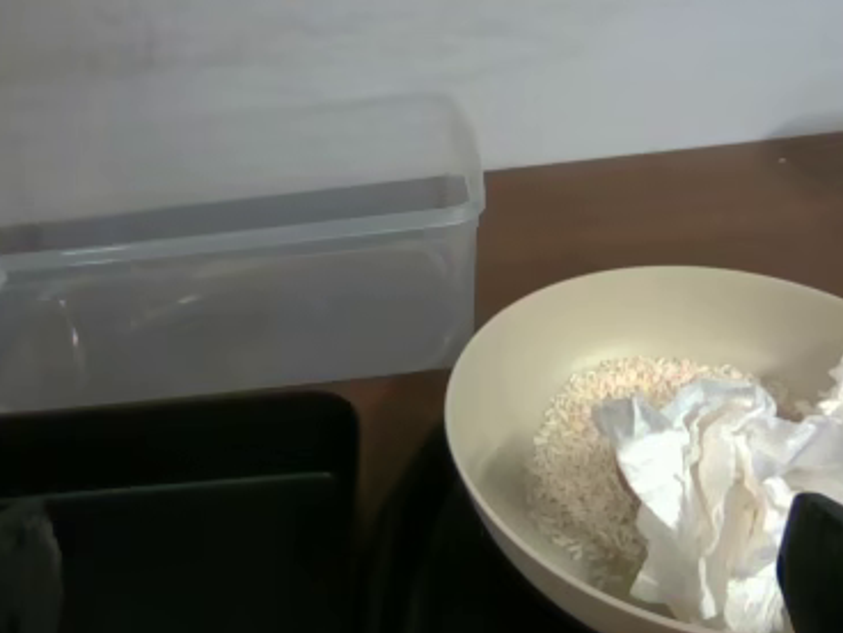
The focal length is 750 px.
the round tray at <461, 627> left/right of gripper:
Right
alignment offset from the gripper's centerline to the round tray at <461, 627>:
0.5 in right / 6.3 in down
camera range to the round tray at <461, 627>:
10.5 in
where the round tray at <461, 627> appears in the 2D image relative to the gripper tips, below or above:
Below
